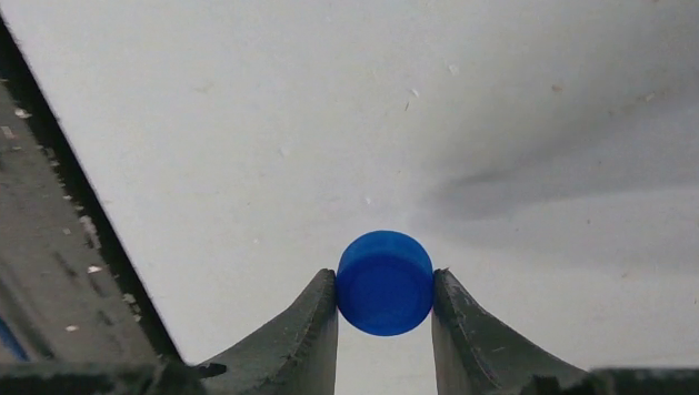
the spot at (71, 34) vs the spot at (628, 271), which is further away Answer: the spot at (628, 271)
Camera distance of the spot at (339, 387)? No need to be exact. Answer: 9in
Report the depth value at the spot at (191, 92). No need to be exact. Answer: 6in
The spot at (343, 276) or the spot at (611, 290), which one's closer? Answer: the spot at (343, 276)
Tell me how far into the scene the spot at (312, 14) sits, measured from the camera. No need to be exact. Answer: 5in
